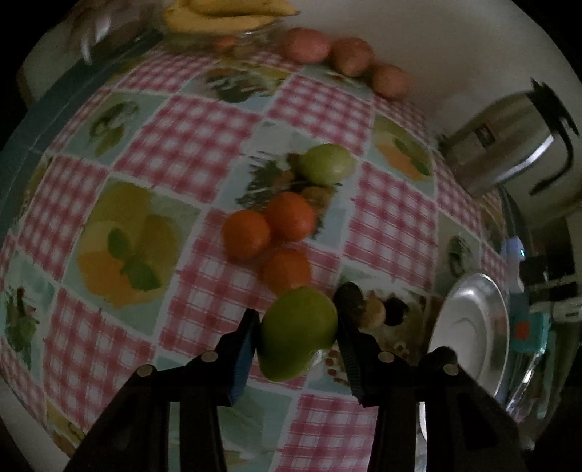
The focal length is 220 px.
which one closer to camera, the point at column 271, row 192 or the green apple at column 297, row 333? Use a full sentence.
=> Out of the point at column 271, row 192 and the green apple at column 297, row 333, closest to the camera is the green apple at column 297, row 333.
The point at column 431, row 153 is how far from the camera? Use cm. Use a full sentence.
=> Seen from the camera, the point at column 431, row 153 lies at a depth of 28.6 cm.
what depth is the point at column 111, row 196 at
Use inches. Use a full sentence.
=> The estimated depth of the point at column 111, row 196 from the camera is 6.0 in.
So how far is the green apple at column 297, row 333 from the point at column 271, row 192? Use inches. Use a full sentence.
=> The direct distance between the green apple at column 297, row 333 and the point at column 271, row 192 works out to 5.4 in.
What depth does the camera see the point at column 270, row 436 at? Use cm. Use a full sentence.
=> Along the camera's viewing axis, the point at column 270, row 436 is 14.3 cm out.
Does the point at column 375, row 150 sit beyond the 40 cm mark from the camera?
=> Nope.
